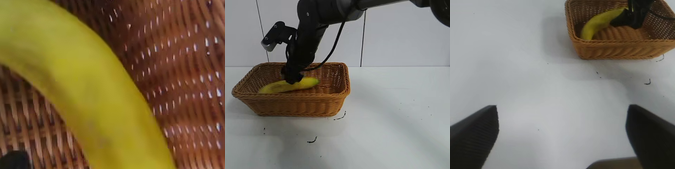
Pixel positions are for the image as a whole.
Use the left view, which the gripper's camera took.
(1) is the spot at pixel column 84, row 11 further away than 10 cm from cam
Answer in JSON.
Solution: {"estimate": true}
(2) is the spot at pixel column 57, row 134 further away than 28 cm from cam
Answer in JSON.
Solution: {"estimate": false}
(3) is the spot at pixel column 0, row 149 further away than 30 cm from cam
Answer in JSON.
Solution: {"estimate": false}
(4) is the spot at pixel column 2, row 163 further away than 6 cm from cam
Answer in JSON.
Solution: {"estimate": true}
(5) is the spot at pixel column 94, row 18 further away than 9.4 cm from cam
Answer in JSON.
Solution: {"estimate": true}
